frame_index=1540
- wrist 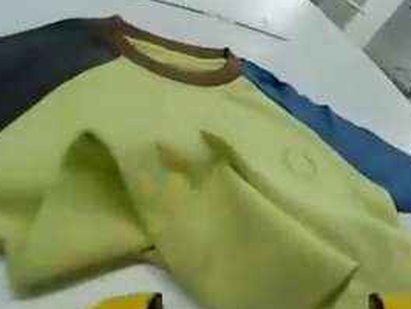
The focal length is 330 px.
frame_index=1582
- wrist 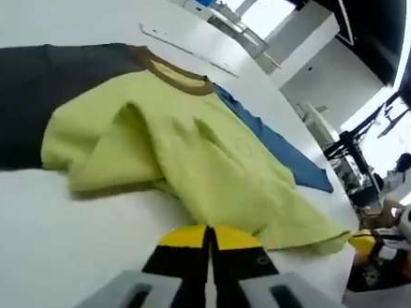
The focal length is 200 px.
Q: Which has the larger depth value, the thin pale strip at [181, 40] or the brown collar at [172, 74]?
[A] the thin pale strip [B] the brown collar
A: A
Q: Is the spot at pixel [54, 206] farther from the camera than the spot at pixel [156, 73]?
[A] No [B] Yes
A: A
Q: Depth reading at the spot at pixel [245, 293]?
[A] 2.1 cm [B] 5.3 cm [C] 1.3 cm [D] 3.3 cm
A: B
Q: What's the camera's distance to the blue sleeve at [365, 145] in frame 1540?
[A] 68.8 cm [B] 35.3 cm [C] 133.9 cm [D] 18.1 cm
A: B
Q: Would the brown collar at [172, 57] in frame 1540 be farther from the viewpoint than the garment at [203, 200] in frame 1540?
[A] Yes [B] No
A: A
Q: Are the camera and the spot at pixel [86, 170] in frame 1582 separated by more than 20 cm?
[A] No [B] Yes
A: A
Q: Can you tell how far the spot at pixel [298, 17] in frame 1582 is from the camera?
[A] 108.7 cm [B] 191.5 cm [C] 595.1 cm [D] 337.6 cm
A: D
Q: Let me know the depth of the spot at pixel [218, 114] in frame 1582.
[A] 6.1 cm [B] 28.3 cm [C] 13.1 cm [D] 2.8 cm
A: B
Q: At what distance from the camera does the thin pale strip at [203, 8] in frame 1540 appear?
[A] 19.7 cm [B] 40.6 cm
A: B
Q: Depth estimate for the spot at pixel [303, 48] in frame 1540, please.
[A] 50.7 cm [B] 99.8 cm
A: A
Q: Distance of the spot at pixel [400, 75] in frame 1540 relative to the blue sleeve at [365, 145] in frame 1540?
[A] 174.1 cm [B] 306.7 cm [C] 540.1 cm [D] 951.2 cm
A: B
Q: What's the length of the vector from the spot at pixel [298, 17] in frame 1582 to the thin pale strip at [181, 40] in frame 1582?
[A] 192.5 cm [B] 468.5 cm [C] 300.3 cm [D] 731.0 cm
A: B
